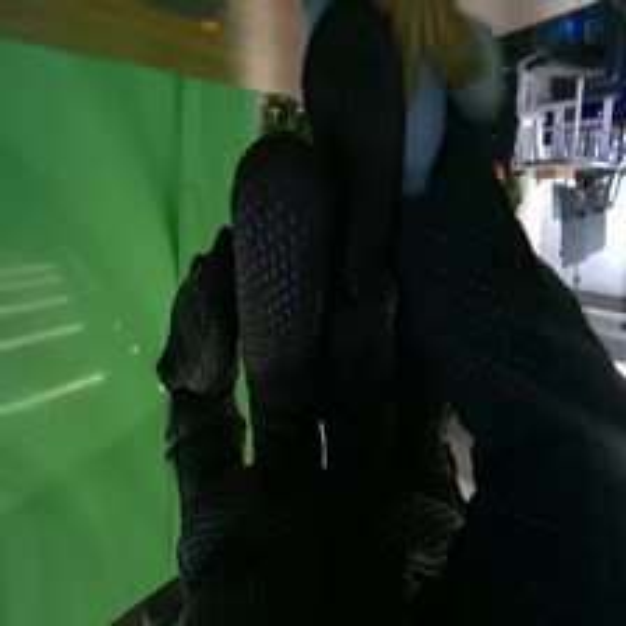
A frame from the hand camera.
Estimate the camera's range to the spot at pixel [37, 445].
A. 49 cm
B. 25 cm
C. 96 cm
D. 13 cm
C.
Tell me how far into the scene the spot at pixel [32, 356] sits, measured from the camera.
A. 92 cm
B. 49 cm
A.
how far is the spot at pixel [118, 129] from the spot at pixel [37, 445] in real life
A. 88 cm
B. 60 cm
B.
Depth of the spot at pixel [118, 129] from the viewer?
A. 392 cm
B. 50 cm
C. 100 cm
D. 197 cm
C.
